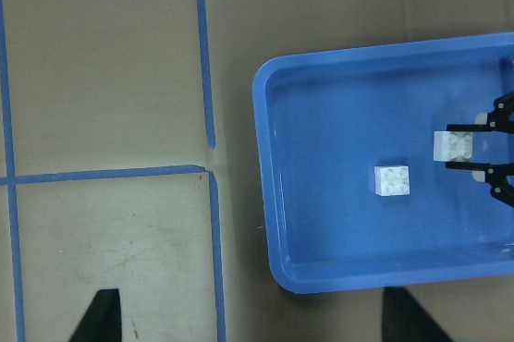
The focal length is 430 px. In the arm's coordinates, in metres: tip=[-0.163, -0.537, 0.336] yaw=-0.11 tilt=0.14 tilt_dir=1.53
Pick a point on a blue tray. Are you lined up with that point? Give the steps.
Blue tray: pixel (340, 114)
Going straight down, the gripper lands at: (237, 195)
Offset right in the picture ≈ 0.124 m
Offset up in the picture ≈ 0.093 m
Picture right, in the arm's axes = (cos(yaw), sin(yaw)) = (cos(-0.11), sin(-0.11)) = (0.994, -0.110)
Picture up, in the arm's axes = (-sin(yaw), cos(yaw)) = (0.110, 0.994)
Move = offset right × picture right + offset up × picture up = 0.124 × (0.994, -0.110) + 0.093 × (0.110, 0.994) = (0.133, 0.079) m
Target = tip + move = (-0.163, -0.537) + (0.133, 0.079) = (-0.030, -0.458) m
Distance to move = √(0.133² + 0.079²) = 0.155 m
Lined up (within 0.02 m)? 0.155 ≥ 0.02, so no
